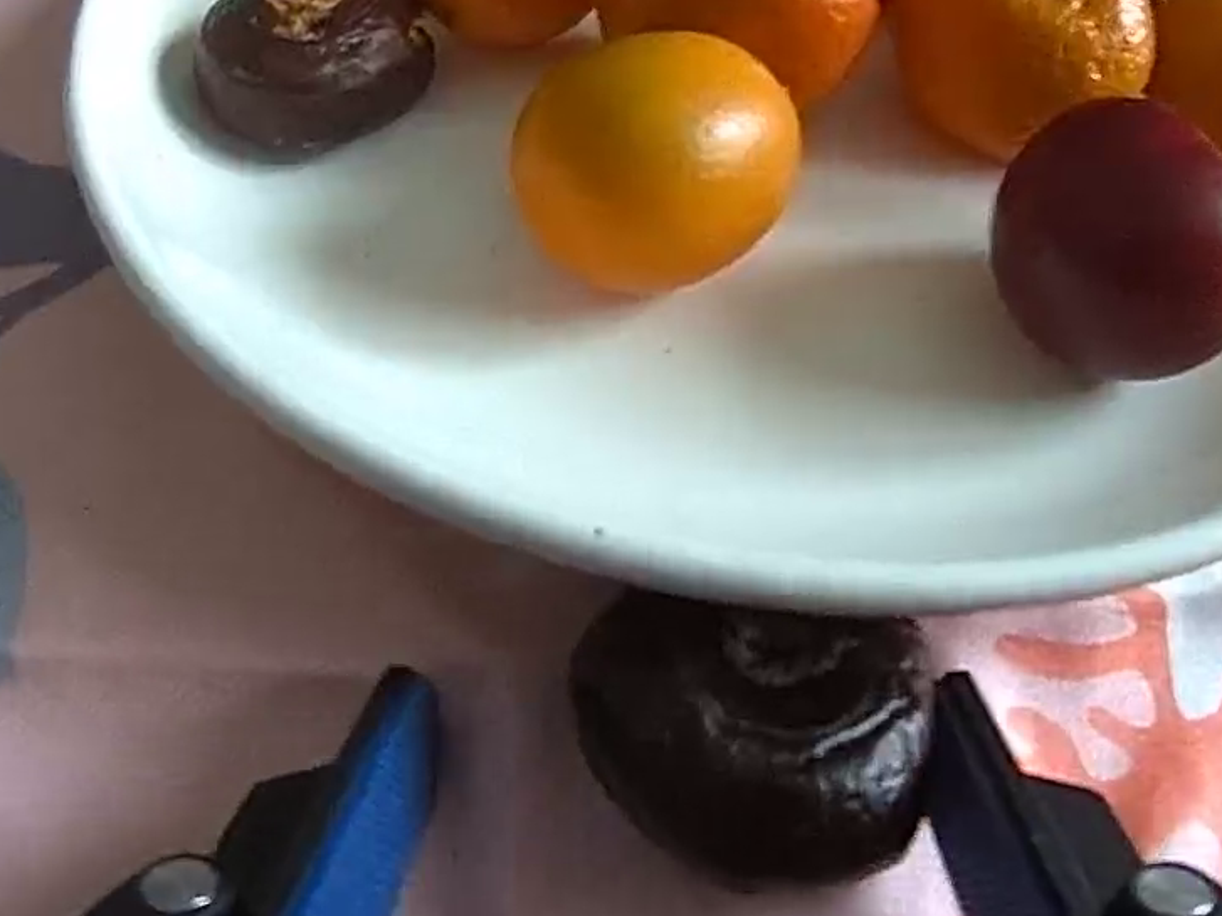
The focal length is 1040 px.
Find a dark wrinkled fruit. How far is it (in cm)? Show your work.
Pixel: (762, 742)
Opposite edges: (576, 725), (922, 764)
Size in the image = sqrt((922 - 576)^2 + (764 - 725)^2) = 348 px
Physical size ≈ 3.8 cm
Depth = focal length * physical size / size in the image = 1040 * 3.8 / 348 = 11.4 cm
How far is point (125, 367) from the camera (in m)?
0.149
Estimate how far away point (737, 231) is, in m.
0.136
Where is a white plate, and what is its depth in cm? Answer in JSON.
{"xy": [827, 424], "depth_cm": 14.2}
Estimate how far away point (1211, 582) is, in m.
0.136
